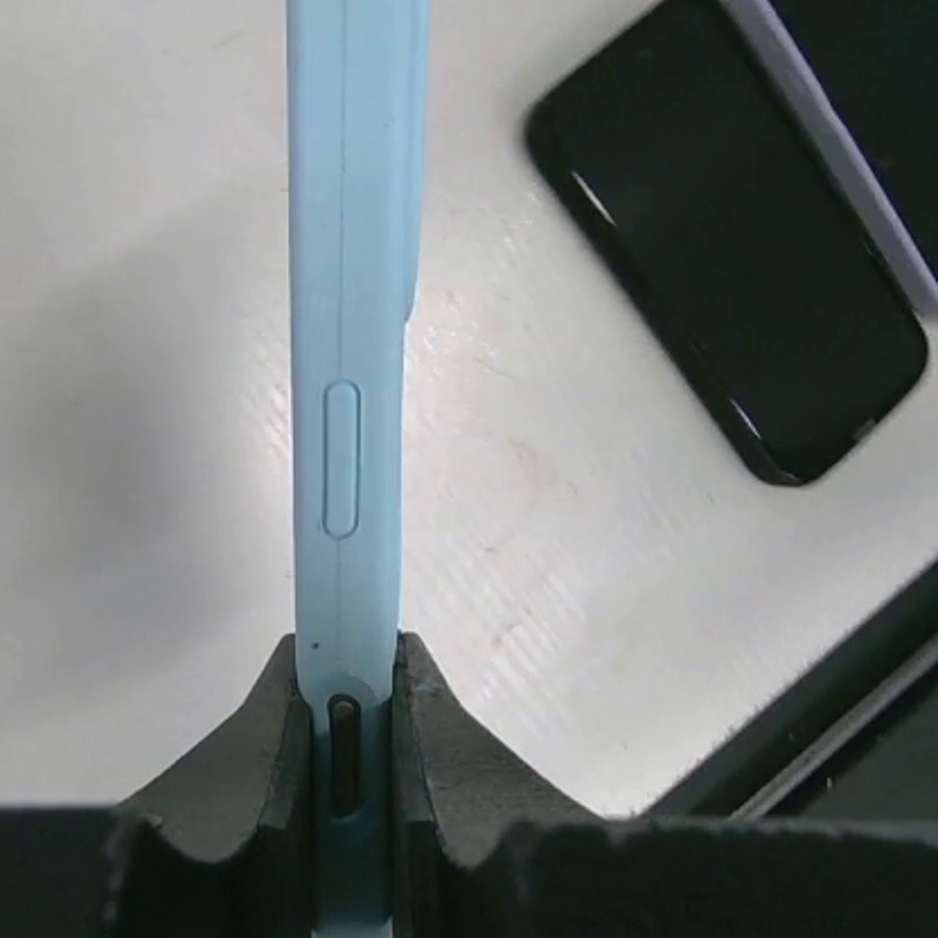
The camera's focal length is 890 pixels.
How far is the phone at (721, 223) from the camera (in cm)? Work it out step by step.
True span ≈ 15.0 cm
Opposite edges: (605, 49), (864, 437)
Span in pixels = √((864 - 605)² + (437 - 49)²) = 467 px
Depth = focal length · true span / span in pixels = 890 · 15.0 / 467 = 28.6 cm
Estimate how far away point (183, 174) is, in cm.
24.7
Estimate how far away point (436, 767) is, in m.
0.087
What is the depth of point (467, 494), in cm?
27.2
